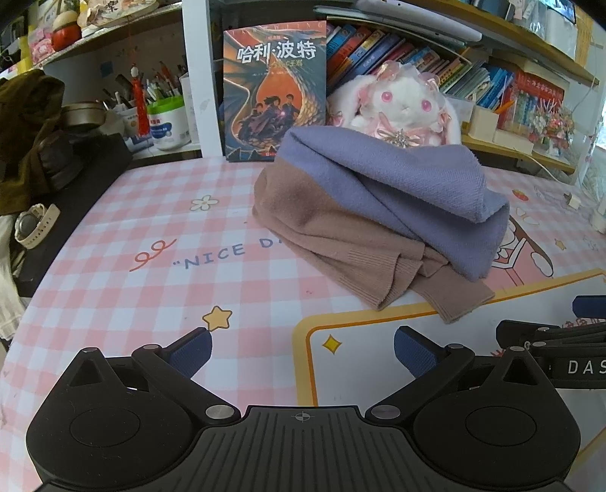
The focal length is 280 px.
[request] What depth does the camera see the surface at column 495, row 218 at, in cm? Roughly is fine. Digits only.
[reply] 21
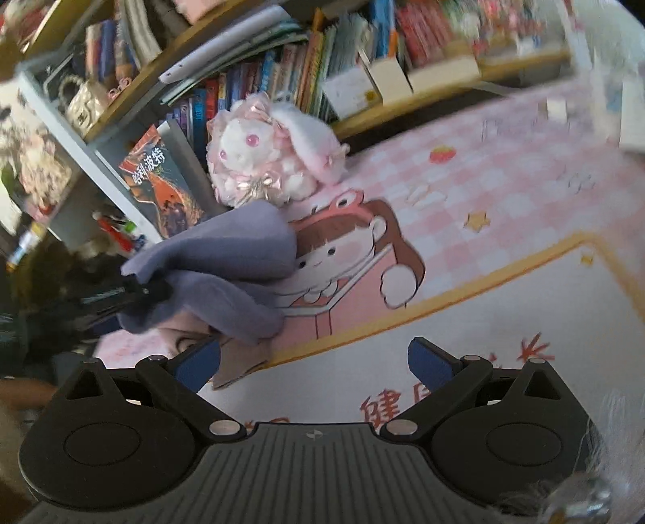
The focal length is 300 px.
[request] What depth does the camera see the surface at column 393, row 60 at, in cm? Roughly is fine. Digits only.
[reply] 39
